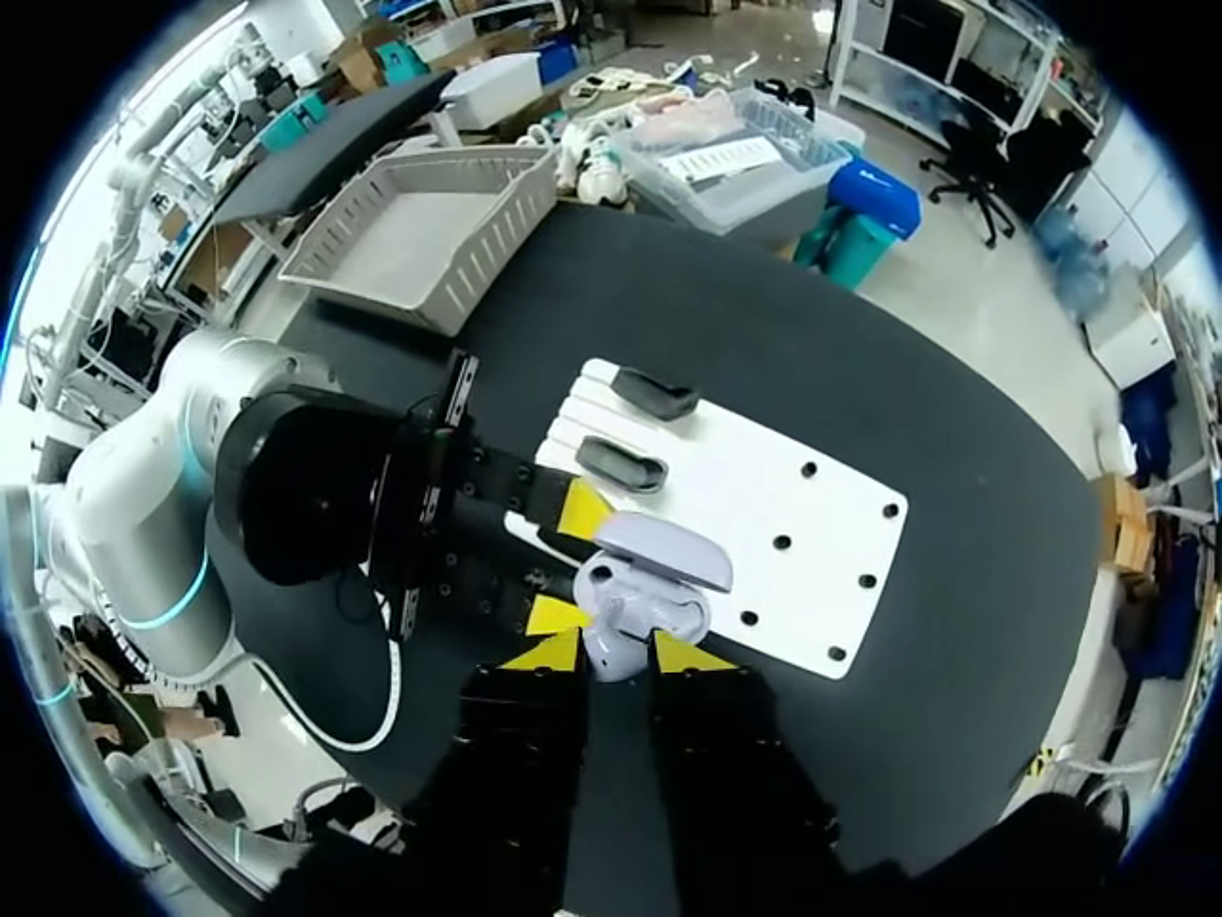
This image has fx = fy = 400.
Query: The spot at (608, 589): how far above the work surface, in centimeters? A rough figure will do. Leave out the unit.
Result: 17
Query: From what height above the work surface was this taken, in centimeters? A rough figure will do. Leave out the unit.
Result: 31
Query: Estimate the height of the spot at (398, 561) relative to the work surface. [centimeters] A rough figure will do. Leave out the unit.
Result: 16
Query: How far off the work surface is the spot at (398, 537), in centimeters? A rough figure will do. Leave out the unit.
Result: 17
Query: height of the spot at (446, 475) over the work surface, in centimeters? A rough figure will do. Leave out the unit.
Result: 17
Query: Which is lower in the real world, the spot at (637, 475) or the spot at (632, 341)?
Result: spot at (632, 341)
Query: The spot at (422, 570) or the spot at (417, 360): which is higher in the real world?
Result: spot at (422, 570)
